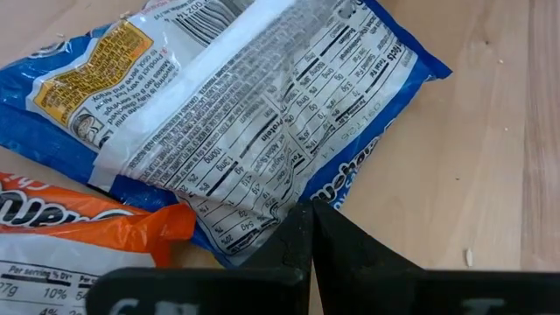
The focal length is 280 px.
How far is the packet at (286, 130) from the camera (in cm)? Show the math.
True size ≈ 7.7 cm
Endpoints: (201, 51), (349, 188)
Size in pixels = √((349 - 201)² + (188 - 51)²) = 202 px
Distance from the camera = focal length · true size / size in pixels = 280 · 7.7 / 202 = 10.7 cm
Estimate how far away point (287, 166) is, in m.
0.107
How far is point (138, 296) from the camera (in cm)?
3.6
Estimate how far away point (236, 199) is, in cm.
9.8
